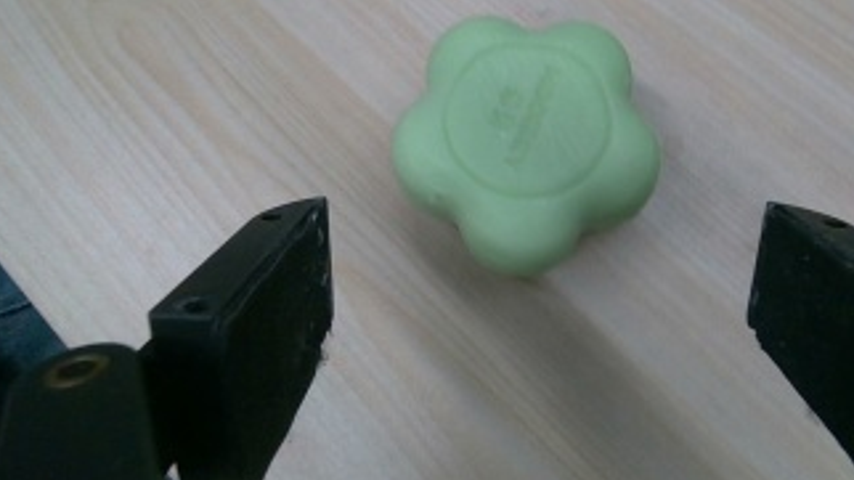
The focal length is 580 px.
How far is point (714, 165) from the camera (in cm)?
16.8
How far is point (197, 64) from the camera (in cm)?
18.0
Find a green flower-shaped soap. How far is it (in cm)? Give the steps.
Pixel: (526, 155)
Opposite edges: (418, 200), (629, 67)
Size in pixels = sqrt((629 - 418)**2 + (200 - 67)**2) = 249 px
Actual size ~ 6.1 cm
Distance from the camera = focal length * actual size / size in pixels = 580 * 6.1 / 249 = 14.2 cm
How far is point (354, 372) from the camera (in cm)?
15.7
